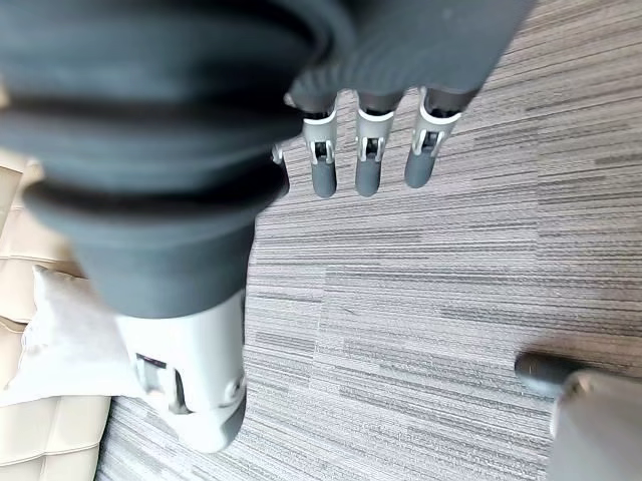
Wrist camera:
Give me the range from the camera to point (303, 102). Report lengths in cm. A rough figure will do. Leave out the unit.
10

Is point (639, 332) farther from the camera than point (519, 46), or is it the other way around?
point (519, 46)

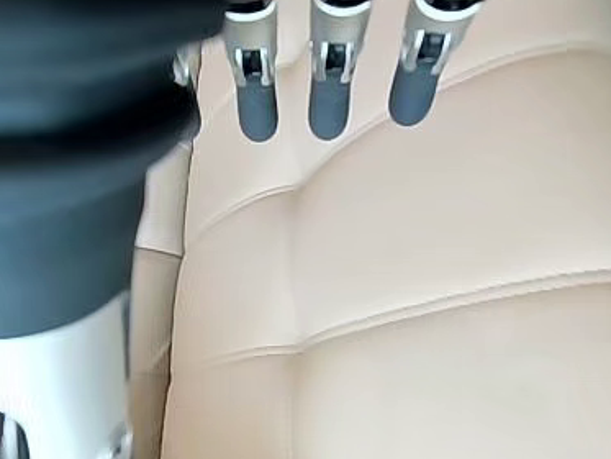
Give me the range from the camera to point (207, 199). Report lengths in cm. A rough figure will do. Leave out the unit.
70

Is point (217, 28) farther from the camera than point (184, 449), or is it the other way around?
point (184, 449)

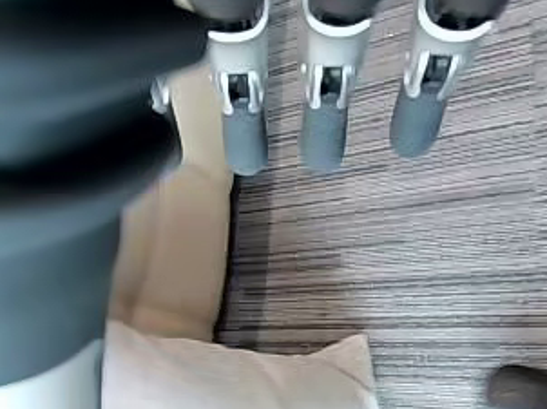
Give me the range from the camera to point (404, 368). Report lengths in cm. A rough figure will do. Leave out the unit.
66

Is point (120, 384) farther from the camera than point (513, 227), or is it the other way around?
point (513, 227)

